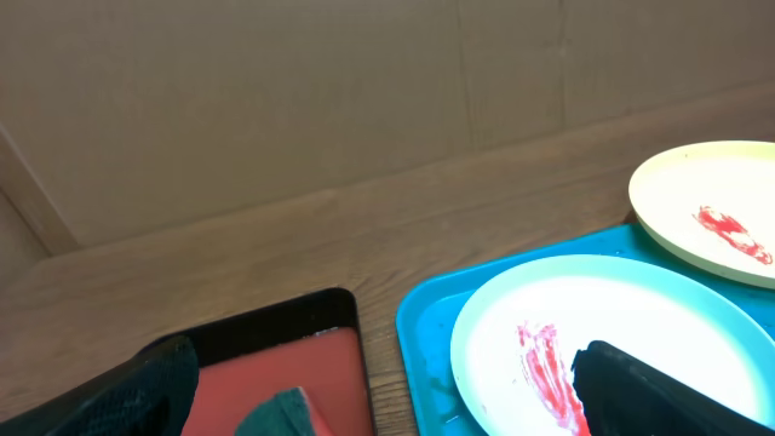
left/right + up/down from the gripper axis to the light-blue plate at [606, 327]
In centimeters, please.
The alignment correction needed for the light-blue plate at [606, 327] in the gripper's frame is 15.8 cm right and 12.3 cm down.
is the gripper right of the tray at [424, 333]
no
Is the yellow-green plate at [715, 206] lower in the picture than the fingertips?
No.
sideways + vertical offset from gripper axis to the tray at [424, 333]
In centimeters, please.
The in-plane displacement from the gripper axis to the tray at [424, 333] amounts to 2.9 cm right and 15.0 cm down.
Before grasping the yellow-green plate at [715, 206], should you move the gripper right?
yes
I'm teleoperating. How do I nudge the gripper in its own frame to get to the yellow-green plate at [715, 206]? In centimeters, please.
Move the gripper 29.4 cm right, 7.2 cm down and 25.0 cm forward.
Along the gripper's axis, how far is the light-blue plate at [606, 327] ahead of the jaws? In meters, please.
It's 0.149 m.
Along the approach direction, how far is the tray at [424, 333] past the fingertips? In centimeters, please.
Approx. 17.3 cm.
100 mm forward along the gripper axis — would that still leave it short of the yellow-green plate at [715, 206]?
yes
